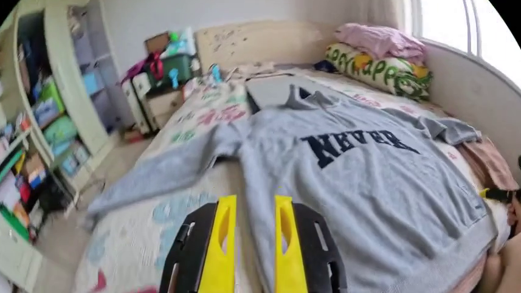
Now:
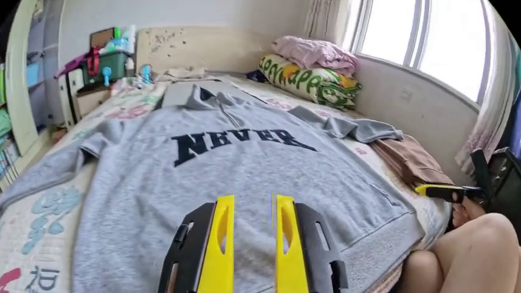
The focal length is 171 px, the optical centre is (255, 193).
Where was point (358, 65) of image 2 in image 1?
[426, 52]
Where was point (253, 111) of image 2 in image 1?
[352, 110]
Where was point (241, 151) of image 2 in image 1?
[366, 153]
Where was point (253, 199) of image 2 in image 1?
[393, 199]
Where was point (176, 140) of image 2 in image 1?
[306, 141]
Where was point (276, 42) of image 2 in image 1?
[339, 30]
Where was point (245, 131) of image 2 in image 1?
[360, 133]
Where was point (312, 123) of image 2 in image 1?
[405, 122]
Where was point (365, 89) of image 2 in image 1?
[437, 78]
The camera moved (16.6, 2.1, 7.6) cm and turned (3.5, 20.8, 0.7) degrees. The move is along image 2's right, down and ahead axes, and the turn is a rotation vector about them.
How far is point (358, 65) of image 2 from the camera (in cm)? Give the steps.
Match in image 1: (426, 52)
Lens distortion: too large to triangulate
Estimated depth ≈ 122.0 cm
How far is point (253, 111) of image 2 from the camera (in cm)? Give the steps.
Match in image 1: (352, 110)
Lens distortion: too large to triangulate
Estimated depth ≈ 62.7 cm
